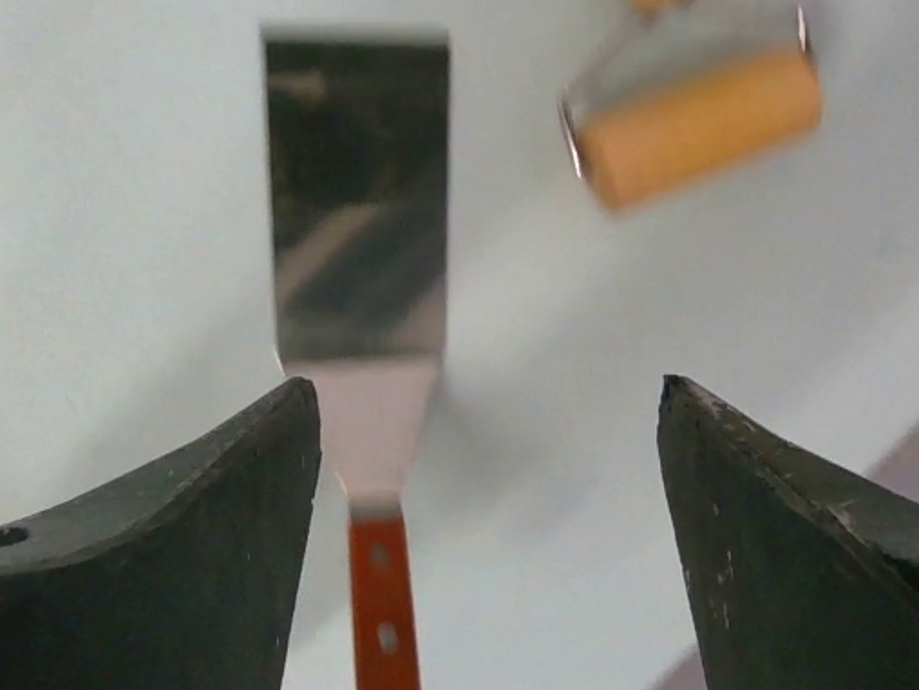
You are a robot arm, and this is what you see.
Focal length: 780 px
### From the camera's view, which side of the wooden roller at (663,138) should you push, right or left, to slide it away from the scraper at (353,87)?
left

### After mirroring the image left-to-right, would the wooden roller sit to the right or left of the scraper?
left

